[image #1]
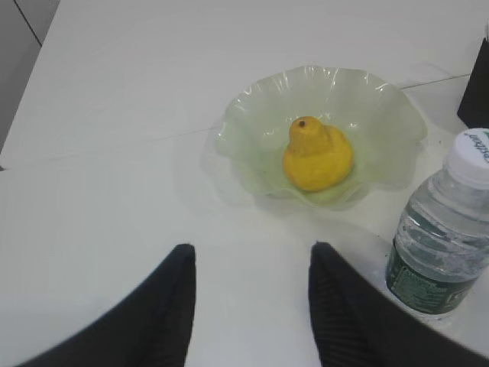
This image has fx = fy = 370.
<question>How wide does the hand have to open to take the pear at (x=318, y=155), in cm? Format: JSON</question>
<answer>{"result_cm": 7.1}</answer>
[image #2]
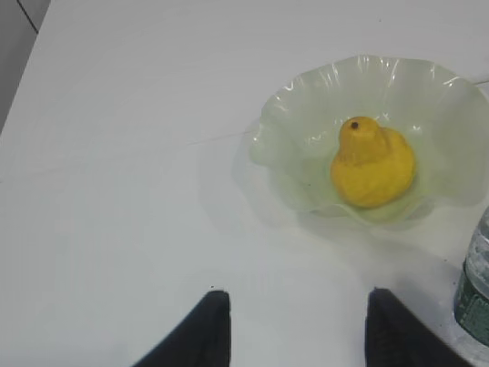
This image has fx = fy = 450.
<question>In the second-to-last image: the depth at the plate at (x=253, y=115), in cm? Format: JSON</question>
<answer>{"result_cm": 46.6}</answer>
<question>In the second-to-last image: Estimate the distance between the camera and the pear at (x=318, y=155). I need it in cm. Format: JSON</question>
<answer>{"result_cm": 37.5}</answer>
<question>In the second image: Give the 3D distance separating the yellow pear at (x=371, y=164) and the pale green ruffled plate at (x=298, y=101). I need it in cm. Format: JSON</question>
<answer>{"result_cm": 12.8}</answer>
